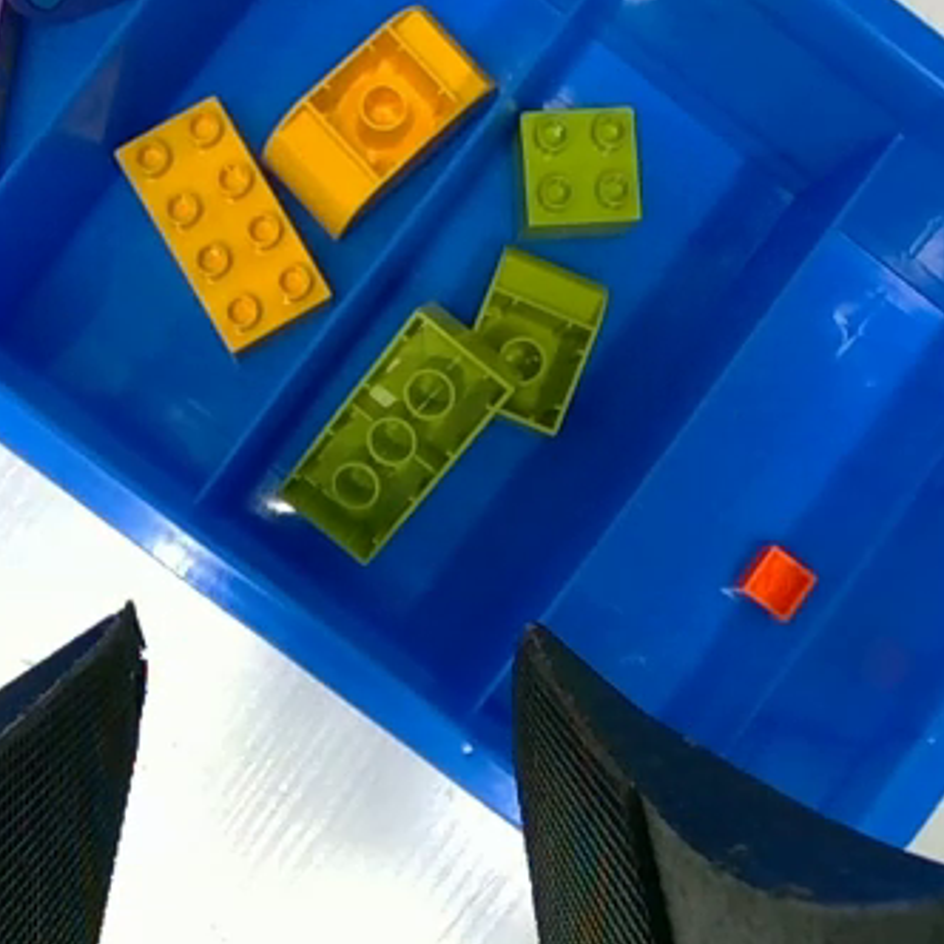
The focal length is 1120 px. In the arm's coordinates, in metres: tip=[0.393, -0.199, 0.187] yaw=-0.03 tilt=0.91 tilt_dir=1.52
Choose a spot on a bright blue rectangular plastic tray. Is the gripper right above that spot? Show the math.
Bright blue rectangular plastic tray: at (911, 351)
Going straight down, the gripper lands at: (335, 595)
Offset right in the picture ≈ 0.170 m
Offset up in the picture ≈ 0.072 m
Picture right, in the arm's axes = (cos(yaw), sin(yaw)) = (cos(-0.03), sin(-0.03)) = (1.000, -0.030)
Picture up, in the arm's axes = (-sin(yaw), cos(yaw)) = (0.030, 1.000)
Move = offset right × picture right + offset up × picture up = 0.170 × (1.000, -0.030) + 0.072 × (0.030, 1.000) = (0.172, 0.067) m
Goal = tip + move = (0.393, -0.199) + (0.172, 0.067) = (0.565, -0.132) m
Distance to move = √(0.172² + 0.067²) = 0.185 m
Lined up (within 0.02 m)? 0.185 ≥ 0.02, so no
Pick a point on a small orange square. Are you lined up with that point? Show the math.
Small orange square: at (777, 584)
Going straight down, the gripper lands at: (335, 595)
Offset right in the picture ≈ 0.127 m
Offset up in the picture ≈ 0.002 m
Picture right, in the arm's axes = (cos(yaw), sin(yaw)) = (cos(-0.03), sin(-0.03)) = (1.000, -0.030)
Picture up, in the arm's axes = (-sin(yaw), cos(yaw)) = (0.030, 1.000)
Move = offset right × picture right + offset up × picture up = 0.127 × (1.000, -0.030) + 0.002 × (0.030, 1.000) = (0.127, -0.002) m
Goal = tip + move = (0.393, -0.199) + (0.127, -0.002) = (0.520, -0.201) m
Distance to move = √(0.127² + (-0.002)²) = 0.127 m
Lined up (within 0.02 m)? 0.127 ≥ 0.02, so no
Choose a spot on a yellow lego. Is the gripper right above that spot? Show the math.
Yellow lego: at (410, 81)
Going straight down, the gripper lands at: (335, 595)
Offset right in the picture ≈ 0.019 m
Offset up in the picture ≈ 0.140 m
Picture right, in the arm's axes = (cos(yaw), sin(yaw)) = (cos(-0.03), sin(-0.03)) = (1.000, -0.030)
Picture up, in the arm's axes = (-sin(yaw), cos(yaw)) = (0.030, 1.000)
Move = offset right × picture right + offset up × picture up = 0.019 × (1.000, -0.030) + 0.140 × (0.030, 1.000) = (0.023, 0.139) m
Goal = tip + move = (0.393, -0.199) + (0.023, 0.139) = (0.416, -0.060) m
Distance to move = √(0.023² + 0.139²) = 0.141 m
Lined up (within 0.02 m)? 0.141 ≥ 0.02, so no
